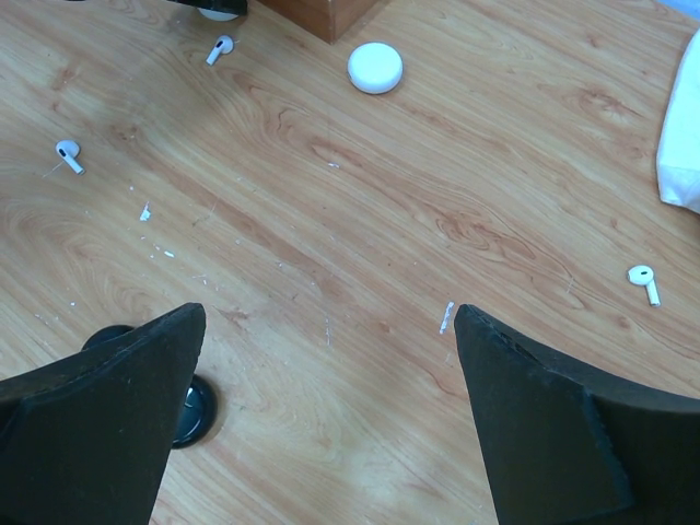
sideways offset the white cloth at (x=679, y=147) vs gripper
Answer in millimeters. Maybe 294mm right.
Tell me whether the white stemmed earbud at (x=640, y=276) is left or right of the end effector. My answer: right.
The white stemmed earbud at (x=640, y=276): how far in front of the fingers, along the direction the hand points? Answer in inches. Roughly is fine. Around 5in to go.
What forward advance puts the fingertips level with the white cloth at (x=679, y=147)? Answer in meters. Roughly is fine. 0.23m.
